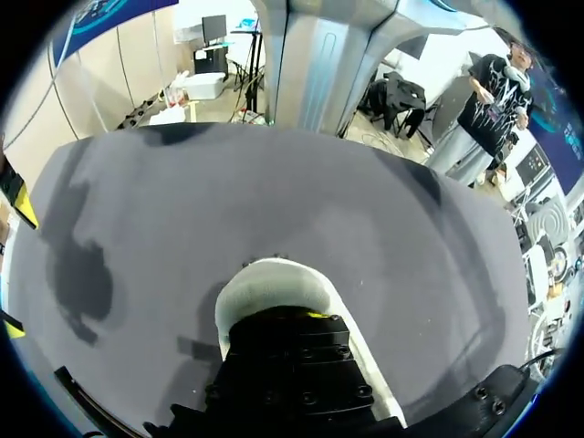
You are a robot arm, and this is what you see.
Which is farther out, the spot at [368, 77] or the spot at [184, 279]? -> spot at [368, 77]
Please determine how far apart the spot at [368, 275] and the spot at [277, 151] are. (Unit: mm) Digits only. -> 197
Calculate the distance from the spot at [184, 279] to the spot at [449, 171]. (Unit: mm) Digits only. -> 1585
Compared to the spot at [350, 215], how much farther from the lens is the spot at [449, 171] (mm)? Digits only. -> 792
